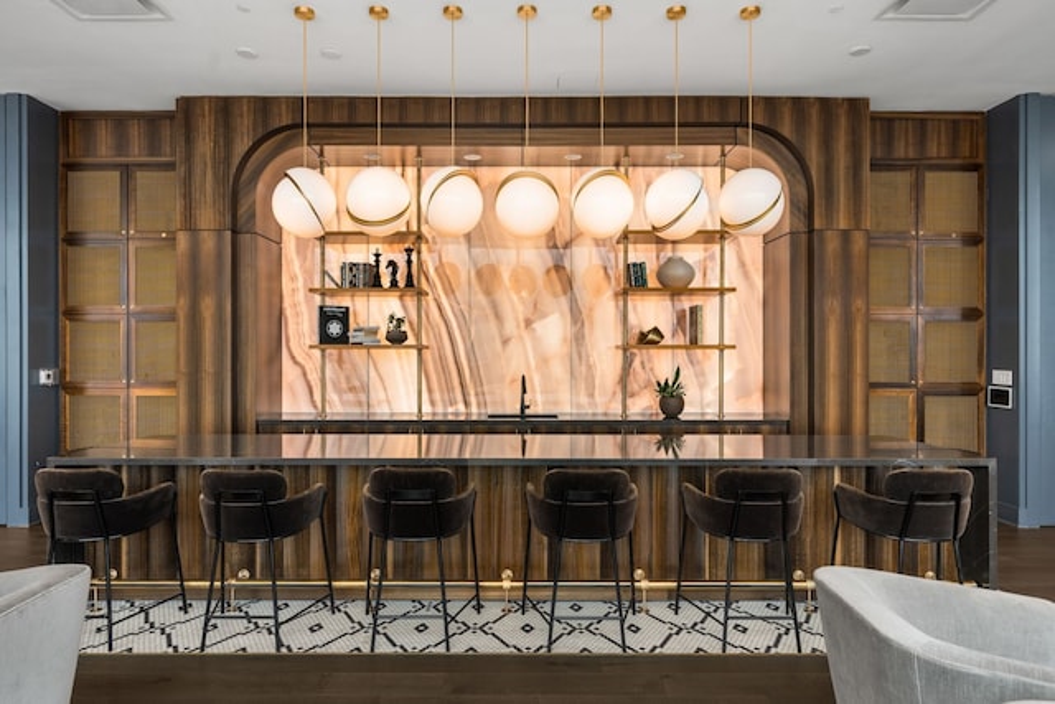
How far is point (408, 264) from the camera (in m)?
4.97
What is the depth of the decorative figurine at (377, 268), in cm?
498.8
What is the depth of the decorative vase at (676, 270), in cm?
493.0
